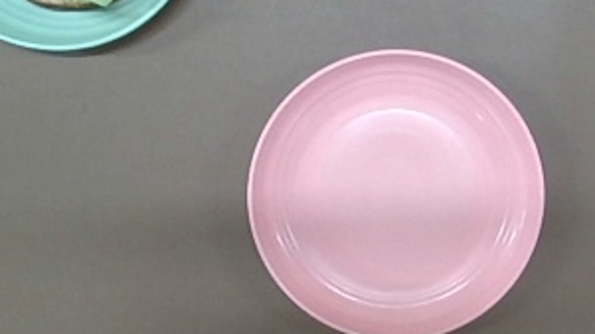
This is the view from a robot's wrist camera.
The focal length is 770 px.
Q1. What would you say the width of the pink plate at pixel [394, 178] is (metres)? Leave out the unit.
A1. 0.196

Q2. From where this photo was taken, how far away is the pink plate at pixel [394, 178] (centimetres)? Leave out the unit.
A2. 53.0

